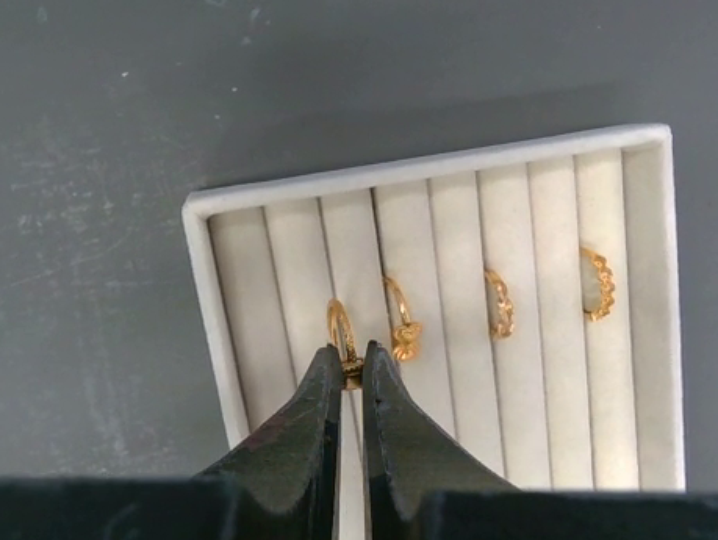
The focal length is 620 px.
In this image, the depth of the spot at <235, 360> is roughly 17 cm.
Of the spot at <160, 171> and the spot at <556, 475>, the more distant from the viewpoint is the spot at <556, 475>.
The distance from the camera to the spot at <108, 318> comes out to 17 cm.
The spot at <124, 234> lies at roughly 17 cm from the camera.
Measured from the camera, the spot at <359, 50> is 17 cm away.
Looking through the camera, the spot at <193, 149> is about 17 cm away.
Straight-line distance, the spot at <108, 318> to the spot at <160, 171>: 4 cm.
